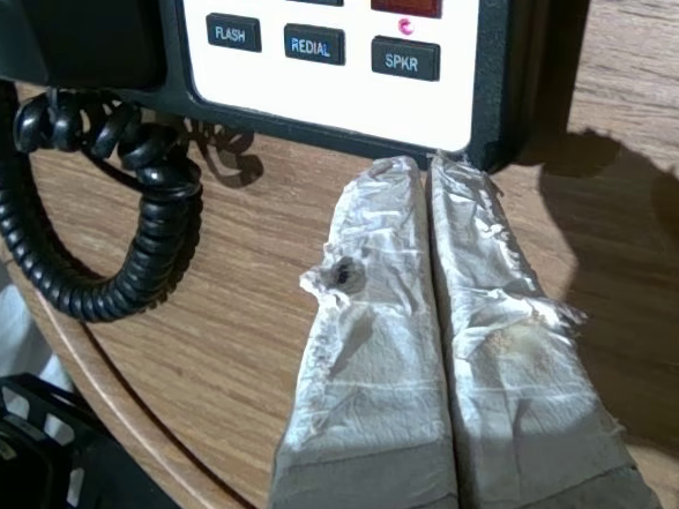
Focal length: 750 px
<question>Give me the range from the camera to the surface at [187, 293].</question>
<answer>25.3 cm.</answer>
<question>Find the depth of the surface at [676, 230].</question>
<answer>16.2 cm.</answer>
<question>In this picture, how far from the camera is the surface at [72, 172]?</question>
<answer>26.7 cm.</answer>
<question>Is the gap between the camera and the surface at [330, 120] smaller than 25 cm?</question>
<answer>Yes.</answer>
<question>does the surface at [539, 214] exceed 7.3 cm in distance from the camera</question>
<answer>Yes.</answer>
